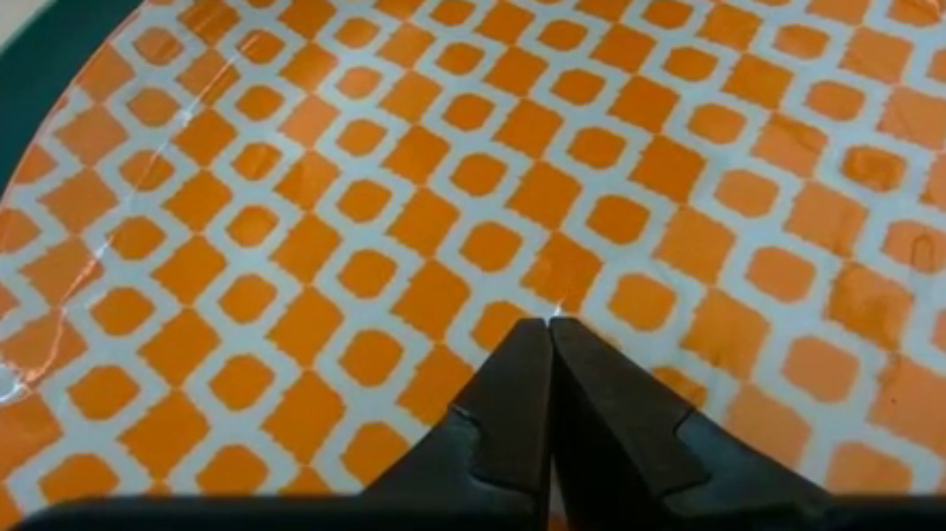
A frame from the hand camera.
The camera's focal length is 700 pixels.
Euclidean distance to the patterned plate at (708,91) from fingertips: 0.069 meters.
